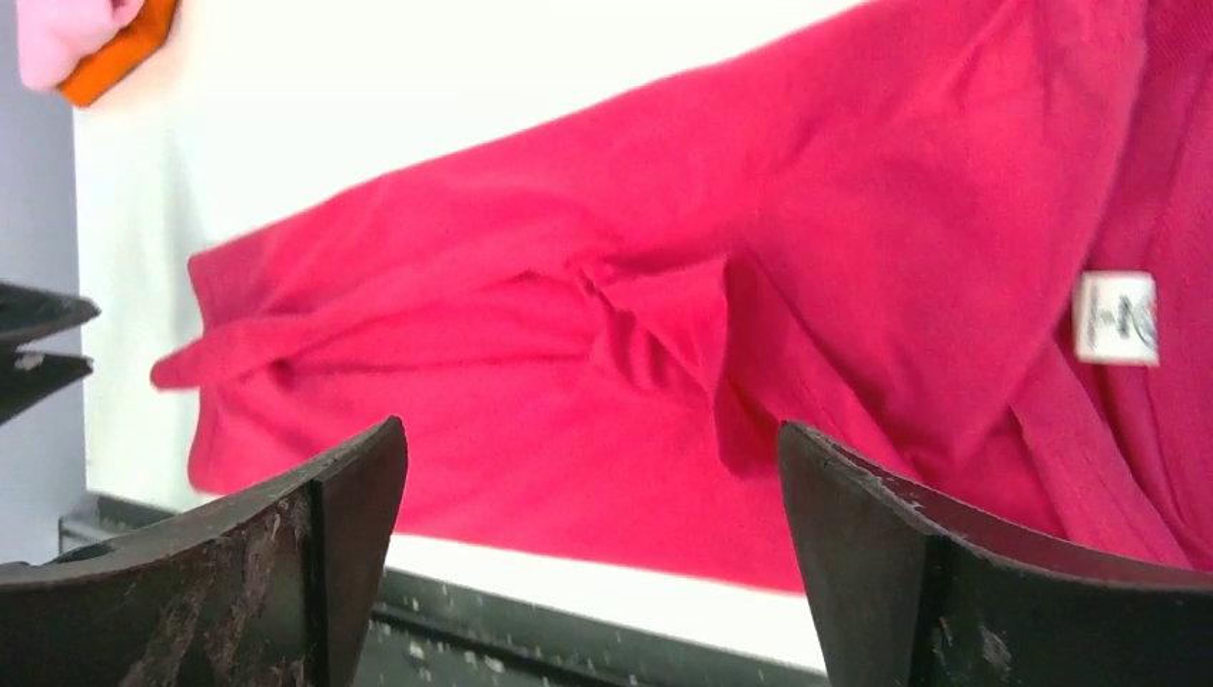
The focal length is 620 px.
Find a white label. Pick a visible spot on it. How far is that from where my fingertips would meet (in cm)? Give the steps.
Where the fingertips would meet: pixel (590, 433), depth ≈ 14.9 cm
White label: pixel (1117, 319), depth ≈ 19.1 cm
Ahead = object depth - fingertip depth = 19.1 - 14.9 = 4.2 cm
Right of the fingertips ≈ 16.3 cm
Down from the fingertips ≈ -2.9 cm
Distance = √(ahead² + right² + down²) = √(4.2² + 16.3² + (-2.9)²) = 17.1 cm
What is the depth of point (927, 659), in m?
0.082
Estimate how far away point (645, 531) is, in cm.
28.9
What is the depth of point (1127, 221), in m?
0.192
